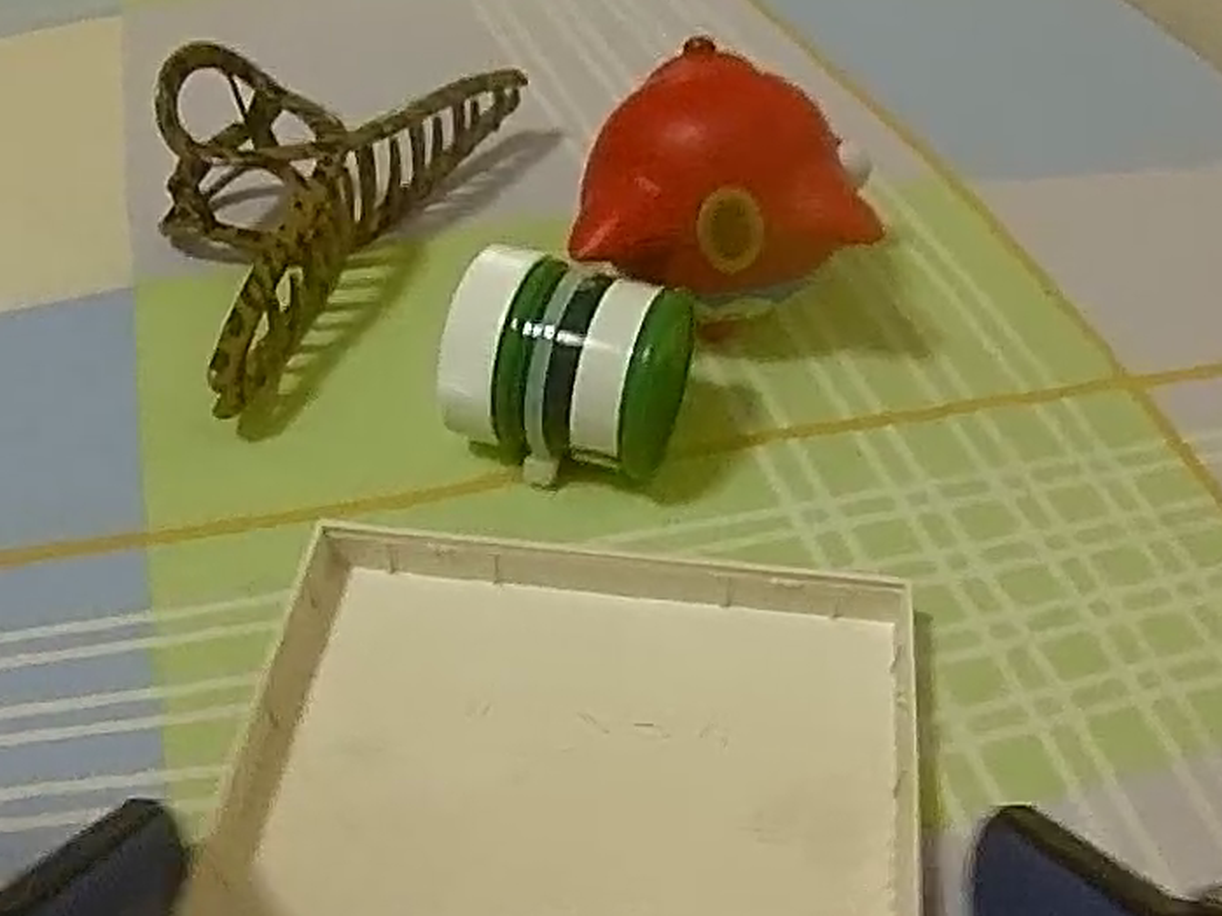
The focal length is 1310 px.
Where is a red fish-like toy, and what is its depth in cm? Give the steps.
Pixel: (724, 184)
Endpoints: (601, 127), (833, 251)
Size in pixels = sqrt((833 - 601)^2 + (251 - 127)^2) = 263 px
True size: about 4.5 cm
Distance = focal length * true size / size in pixels = 1310 * 4.5 / 263 = 22.4 cm
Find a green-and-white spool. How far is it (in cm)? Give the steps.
Pixel: (560, 359)
Endpoints: (440, 339), (680, 405)
Size in pixels = sqrt((680 - 440)^2 + (405 - 339)^2) = 249 px
True size: about 3.7 cm
Distance = focal length * true size / size in pixels = 1310 * 3.7 / 249 = 19.5 cm
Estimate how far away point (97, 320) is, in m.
0.240
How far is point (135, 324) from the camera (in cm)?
23.9
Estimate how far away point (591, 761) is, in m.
0.171
